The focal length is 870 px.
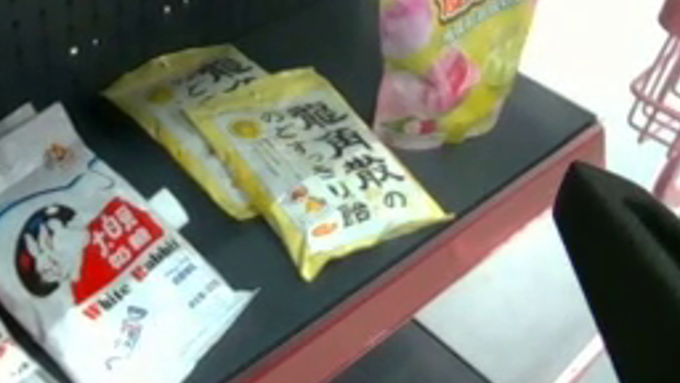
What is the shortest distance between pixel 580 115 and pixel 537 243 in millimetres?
498

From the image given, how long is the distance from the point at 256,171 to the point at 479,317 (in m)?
0.580

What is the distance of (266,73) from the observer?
2.560 feet

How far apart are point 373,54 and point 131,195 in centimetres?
32.1

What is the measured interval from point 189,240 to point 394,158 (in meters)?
0.176

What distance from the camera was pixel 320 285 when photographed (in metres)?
0.615

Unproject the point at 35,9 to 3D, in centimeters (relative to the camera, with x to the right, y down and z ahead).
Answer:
(-22.9, -13.8, 63.4)

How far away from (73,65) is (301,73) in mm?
194

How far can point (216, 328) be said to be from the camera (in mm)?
563

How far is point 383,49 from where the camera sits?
68.4 cm

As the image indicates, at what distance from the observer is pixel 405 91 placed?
0.702 m

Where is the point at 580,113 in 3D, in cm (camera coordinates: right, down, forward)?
(19.7, -6.5, 79.5)

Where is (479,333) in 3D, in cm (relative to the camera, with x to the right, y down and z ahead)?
(16.7, 17.9, 113.1)

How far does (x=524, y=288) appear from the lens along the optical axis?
1200mm

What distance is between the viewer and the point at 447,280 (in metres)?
0.688

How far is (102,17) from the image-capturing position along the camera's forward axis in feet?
2.259

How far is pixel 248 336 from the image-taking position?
57.4 cm

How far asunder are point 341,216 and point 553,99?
263mm
